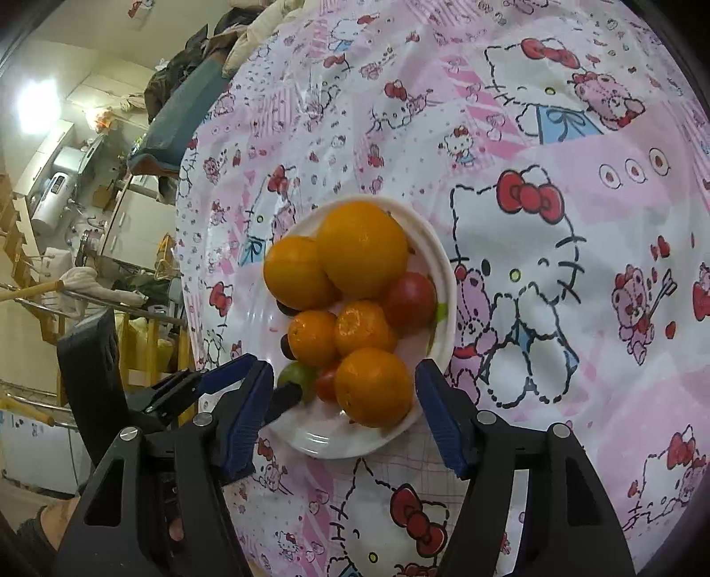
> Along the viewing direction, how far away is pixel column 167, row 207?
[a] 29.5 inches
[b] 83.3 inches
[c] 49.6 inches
[b] 83.3 inches
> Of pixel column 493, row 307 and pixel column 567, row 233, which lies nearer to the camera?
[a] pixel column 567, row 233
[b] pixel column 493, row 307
[a] pixel column 567, row 233
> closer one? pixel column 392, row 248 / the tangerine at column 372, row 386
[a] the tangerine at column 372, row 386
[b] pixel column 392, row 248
[a] the tangerine at column 372, row 386
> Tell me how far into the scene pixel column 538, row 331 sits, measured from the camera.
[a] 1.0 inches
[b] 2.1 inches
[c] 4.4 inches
[c] 4.4 inches
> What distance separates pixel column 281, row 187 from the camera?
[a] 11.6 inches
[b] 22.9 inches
[a] 11.6 inches
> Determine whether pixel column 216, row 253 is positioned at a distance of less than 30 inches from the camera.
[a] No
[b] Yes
[b] Yes
